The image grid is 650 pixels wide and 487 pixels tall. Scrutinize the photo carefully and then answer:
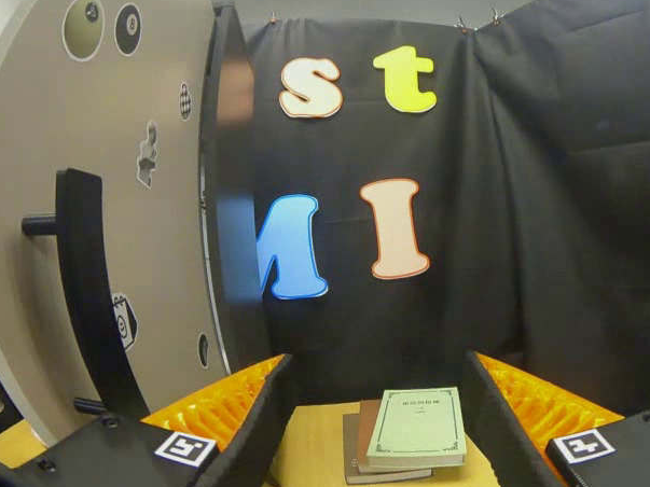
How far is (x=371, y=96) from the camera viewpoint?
2.939 ft

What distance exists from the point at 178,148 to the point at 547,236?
783mm

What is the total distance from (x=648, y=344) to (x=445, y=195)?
68.3 cm

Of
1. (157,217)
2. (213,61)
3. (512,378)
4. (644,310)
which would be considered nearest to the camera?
(512,378)

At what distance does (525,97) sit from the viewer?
27.98 inches

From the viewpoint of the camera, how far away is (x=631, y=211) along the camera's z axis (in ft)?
1.701

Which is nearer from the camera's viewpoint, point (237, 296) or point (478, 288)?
point (237, 296)

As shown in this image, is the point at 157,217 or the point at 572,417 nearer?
the point at 572,417

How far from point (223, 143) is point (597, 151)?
771 mm

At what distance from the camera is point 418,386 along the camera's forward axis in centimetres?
87.5

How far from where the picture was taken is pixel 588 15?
50.2cm

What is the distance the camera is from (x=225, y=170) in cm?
43.6

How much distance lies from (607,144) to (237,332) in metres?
0.840

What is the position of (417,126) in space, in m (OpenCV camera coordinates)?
(0.255, -0.373, 0.891)

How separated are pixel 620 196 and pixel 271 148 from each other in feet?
2.859

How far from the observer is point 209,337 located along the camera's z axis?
36.1 centimetres

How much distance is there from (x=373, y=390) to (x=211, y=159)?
807 mm

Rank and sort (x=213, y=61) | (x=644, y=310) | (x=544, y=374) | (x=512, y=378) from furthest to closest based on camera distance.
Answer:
(x=544, y=374) > (x=644, y=310) > (x=213, y=61) > (x=512, y=378)

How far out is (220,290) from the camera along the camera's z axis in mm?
389

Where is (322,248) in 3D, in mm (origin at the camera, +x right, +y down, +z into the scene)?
(-6, 14, 874)

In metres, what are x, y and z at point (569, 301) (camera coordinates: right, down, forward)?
(0.570, 0.171, 0.659)

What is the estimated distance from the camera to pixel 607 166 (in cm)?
55.9

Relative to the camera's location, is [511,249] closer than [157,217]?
No
